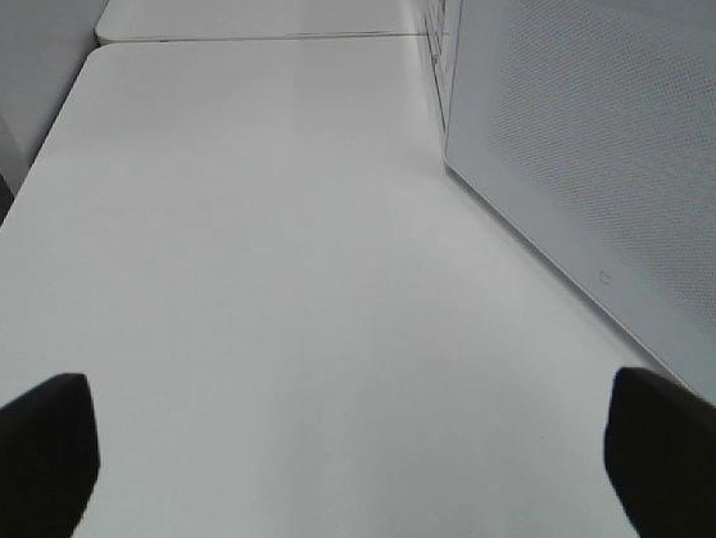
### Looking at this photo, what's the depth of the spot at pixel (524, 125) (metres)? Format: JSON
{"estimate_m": 0.403}

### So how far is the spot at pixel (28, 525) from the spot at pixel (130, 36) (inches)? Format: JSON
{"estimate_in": 27.1}

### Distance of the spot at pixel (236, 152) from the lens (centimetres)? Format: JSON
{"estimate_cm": 54.1}

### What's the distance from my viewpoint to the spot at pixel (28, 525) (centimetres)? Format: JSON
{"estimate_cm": 9.8}

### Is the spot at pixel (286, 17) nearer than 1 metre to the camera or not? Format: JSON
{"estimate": true}

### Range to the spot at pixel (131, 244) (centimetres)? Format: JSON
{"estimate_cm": 47.0}

